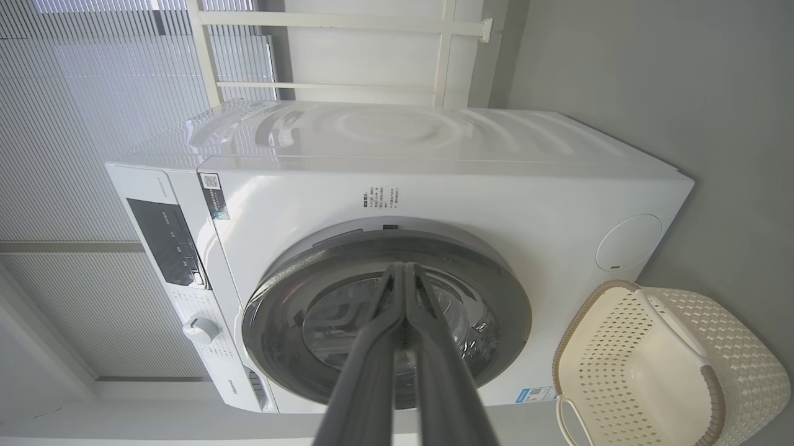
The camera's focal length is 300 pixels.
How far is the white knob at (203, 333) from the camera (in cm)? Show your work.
Real span: about 5.3 cm
Edge pixels: (189, 319), (211, 341)
Span in the image = sqrt((211 - 189)^2 + (341 - 319)^2) = 31 px
Distance = focal length * real span / span in the image = 300 * 5.3 / 31 = 51.3 cm
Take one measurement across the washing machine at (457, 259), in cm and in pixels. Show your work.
Real span: about 79.3 cm
Edge pixels: (147, 255), (645, 262)
Span in the image = sqrt((645 - 147)^2 + (262 - 255)^2) = 498 px
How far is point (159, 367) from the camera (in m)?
1.971
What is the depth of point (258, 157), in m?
0.411
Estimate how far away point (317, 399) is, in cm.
61.7
